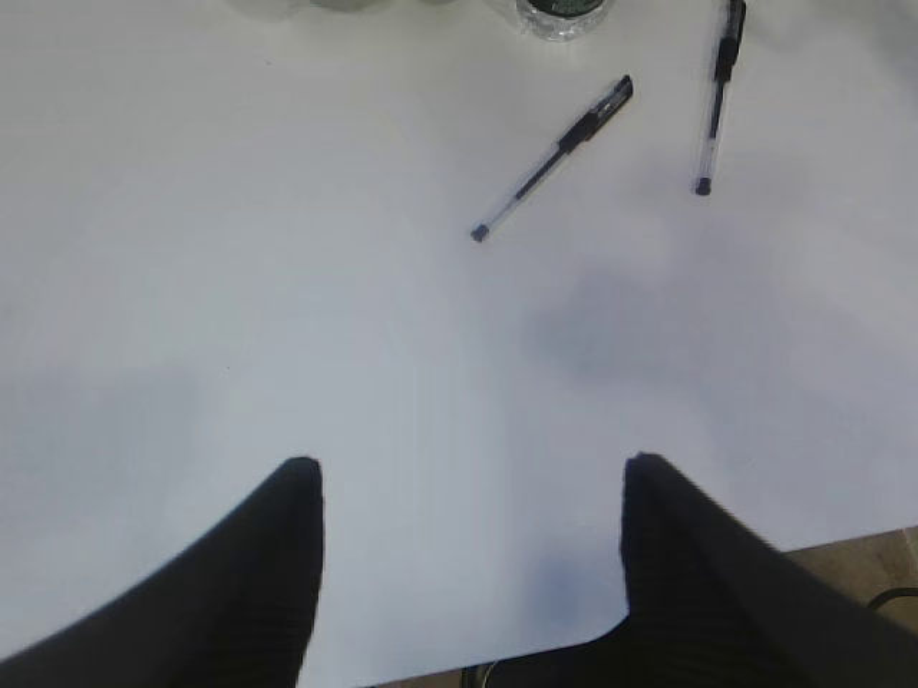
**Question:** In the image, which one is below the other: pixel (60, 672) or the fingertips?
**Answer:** Pixel (60, 672)

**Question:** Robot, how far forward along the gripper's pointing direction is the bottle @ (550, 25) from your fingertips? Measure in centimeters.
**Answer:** 39.3 cm

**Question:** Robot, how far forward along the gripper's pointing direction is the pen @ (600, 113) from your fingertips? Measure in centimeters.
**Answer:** 36.8 cm

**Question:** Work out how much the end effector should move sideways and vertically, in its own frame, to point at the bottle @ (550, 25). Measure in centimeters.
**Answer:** 5.3 cm to the right, then 8.6 cm up

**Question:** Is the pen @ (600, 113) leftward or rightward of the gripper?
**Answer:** Right

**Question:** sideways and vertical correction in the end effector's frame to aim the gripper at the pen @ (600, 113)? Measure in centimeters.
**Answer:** 8.5 cm to the right, then 3.4 cm up

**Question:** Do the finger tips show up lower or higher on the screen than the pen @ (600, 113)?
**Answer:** Lower

